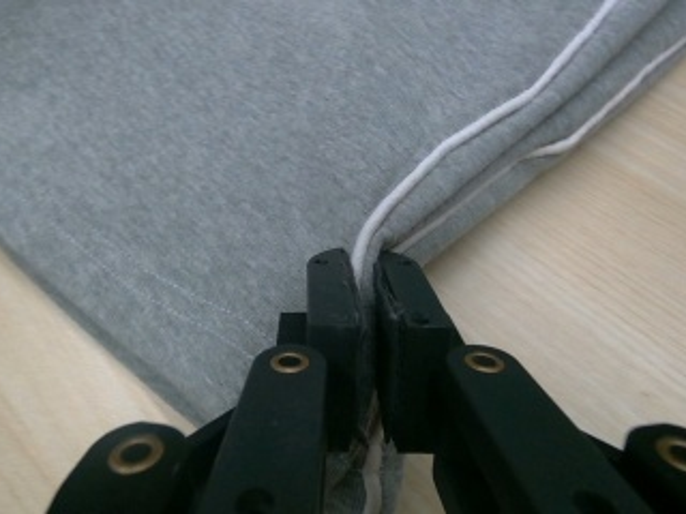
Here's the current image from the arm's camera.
* **distance the surface at <46, 195> to the surface at <170, 225> (meters):** 0.039
* **the surface at <170, 225> or the surface at <260, 31> farther away:** surface at <260, 31>
* **the surface at <20, 390> depth (meters):** 0.119
* **farther target (the surface at <239, 82>, the surface at <46, 195>):** surface at <239, 82>
* **camera-to-surface at <181, 161> distance (meters):** 0.132
* **the surface at <84, 165> depth value (meters):** 0.131
